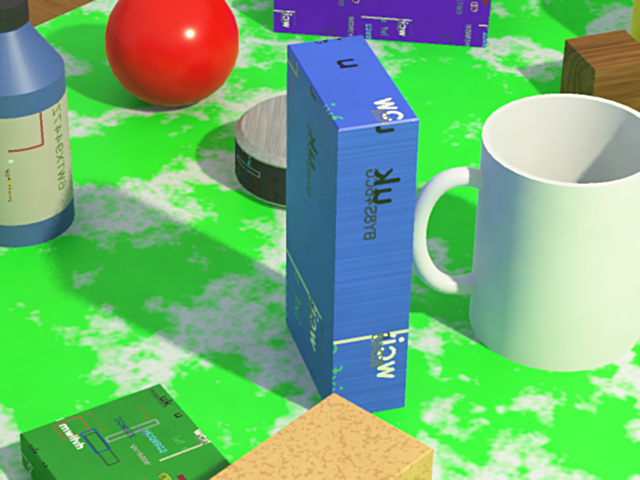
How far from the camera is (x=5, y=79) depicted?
995 mm

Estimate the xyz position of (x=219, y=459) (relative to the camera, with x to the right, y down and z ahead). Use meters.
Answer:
(-0.047, 0.102, 0.870)

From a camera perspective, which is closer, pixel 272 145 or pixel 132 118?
pixel 272 145

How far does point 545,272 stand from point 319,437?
17.9cm

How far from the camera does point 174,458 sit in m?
0.87

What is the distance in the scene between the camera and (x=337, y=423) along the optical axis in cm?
81.8

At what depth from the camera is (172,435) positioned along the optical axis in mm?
884

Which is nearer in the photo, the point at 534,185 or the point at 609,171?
the point at 534,185

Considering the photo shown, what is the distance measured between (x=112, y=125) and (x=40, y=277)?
166mm

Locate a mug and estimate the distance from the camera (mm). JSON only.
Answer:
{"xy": [549, 232], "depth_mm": 917}

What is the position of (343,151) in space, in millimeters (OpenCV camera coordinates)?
(11, -40, 841)

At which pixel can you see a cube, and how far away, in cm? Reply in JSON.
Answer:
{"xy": [603, 67], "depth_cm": 114.6}

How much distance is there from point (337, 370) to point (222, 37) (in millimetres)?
309

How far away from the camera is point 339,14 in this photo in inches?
49.33

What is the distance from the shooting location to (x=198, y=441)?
88.1 centimetres

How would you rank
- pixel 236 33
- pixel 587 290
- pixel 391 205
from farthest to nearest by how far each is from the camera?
pixel 236 33 > pixel 587 290 > pixel 391 205

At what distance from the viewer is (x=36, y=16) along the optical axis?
2.86m

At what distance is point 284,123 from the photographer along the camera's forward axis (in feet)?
3.60

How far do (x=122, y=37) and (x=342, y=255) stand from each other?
32.6 centimetres
